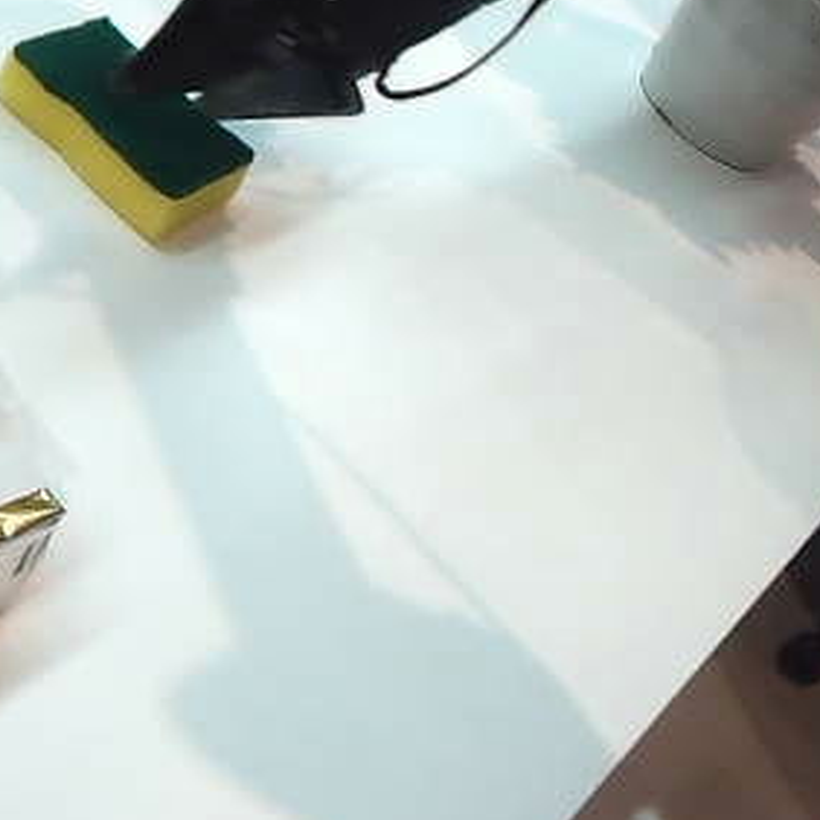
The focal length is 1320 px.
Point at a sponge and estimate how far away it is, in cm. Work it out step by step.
Position in the image: (152, 158)
Edge pixels: (29, 41), (212, 207)
Size in pixels = √((212 − 29)² + (207 − 41)²) = 247 px
Actual size ≈ 11.1 cm
Depth = focal length × actual size / size in pixels = 1320 × 11.1 / 247 = 59.3 cm
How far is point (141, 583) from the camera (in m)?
0.466
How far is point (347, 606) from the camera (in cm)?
50.5
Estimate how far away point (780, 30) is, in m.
0.866
